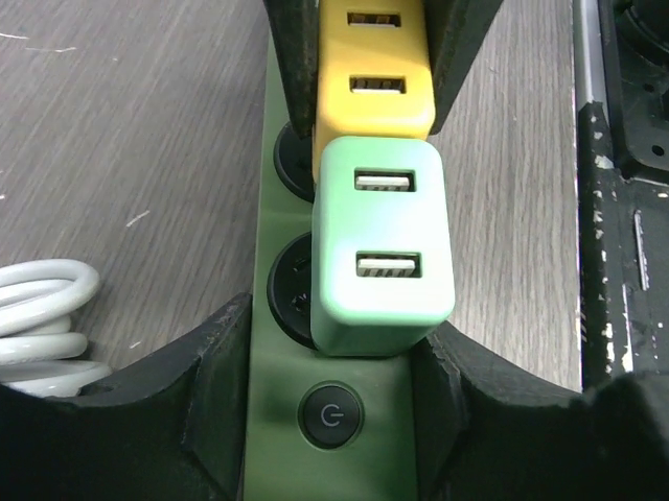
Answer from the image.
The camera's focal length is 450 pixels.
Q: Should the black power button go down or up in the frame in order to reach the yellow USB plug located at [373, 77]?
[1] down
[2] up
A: 2
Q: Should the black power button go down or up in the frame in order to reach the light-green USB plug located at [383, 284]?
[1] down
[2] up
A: 2
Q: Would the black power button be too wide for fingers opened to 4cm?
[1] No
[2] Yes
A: 1
